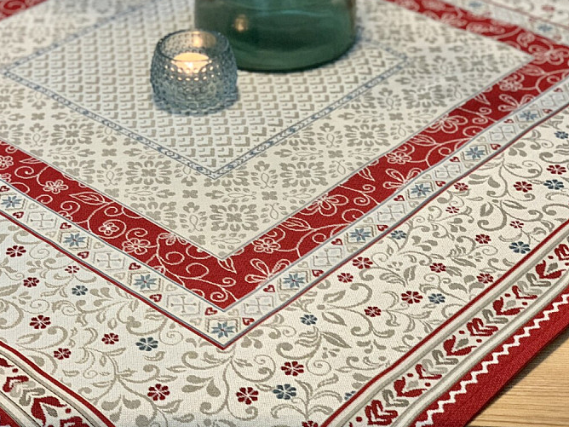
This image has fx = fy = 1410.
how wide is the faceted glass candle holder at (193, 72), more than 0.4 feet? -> No
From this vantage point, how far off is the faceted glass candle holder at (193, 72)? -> It's about 4.0 feet away.
